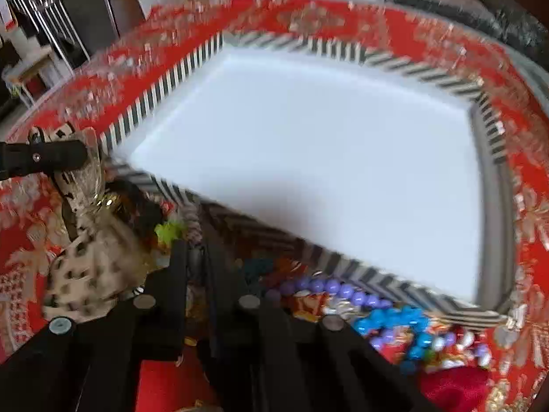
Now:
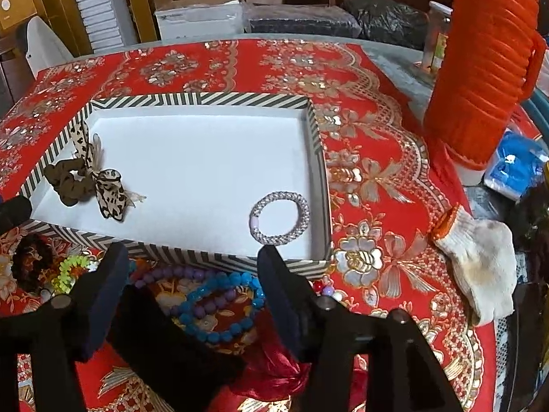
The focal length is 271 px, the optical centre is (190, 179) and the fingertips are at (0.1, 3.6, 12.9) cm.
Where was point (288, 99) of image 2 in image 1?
[460, 84]
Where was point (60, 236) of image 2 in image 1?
[163, 195]
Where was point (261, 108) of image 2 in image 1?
[431, 86]
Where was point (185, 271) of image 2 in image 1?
[340, 287]
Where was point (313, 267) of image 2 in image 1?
[481, 314]
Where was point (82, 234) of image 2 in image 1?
[188, 197]
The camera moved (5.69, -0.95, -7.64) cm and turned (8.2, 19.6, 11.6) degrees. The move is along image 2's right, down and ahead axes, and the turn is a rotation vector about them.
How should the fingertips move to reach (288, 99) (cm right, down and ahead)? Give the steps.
In image 1: (460, 84)
Lens distortion: too large to triangulate
Depth: about 32.2 cm
Right of the camera: about 12.6 cm
Down from the camera: about -10.3 cm
From the fingertips = (right, down, depth) - fingertips = (12.6, -10.3, 32.2) - (0.1, 3.6, 12.9) = (12.5, -13.9, 19.3) cm
If I closed now, would that point be between the fingertips? no
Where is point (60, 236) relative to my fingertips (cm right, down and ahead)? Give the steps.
In image 1: (163, 195)
Lens distortion: too large to triangulate
Depth: about 25.1 cm
Right of the camera: about -13.4 cm
Down from the camera: about 5.9 cm
From the fingertips = (right, down, depth) - fingertips = (-13.4, 5.9, 25.1) - (0.1, 3.6, 12.9) = (-13.5, 2.3, 12.2) cm
If I closed now, would that point be between the fingertips? no
